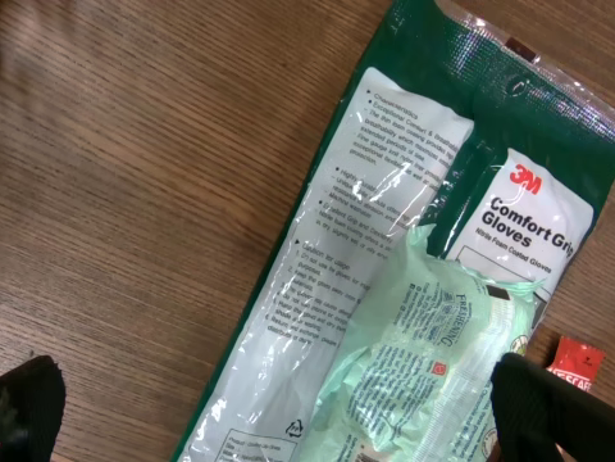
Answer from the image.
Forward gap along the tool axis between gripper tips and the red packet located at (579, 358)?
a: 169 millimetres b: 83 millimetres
b: 83 millimetres
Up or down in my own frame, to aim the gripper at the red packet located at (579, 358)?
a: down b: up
a: down
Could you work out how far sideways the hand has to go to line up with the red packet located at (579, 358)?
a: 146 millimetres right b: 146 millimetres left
a: 146 millimetres right
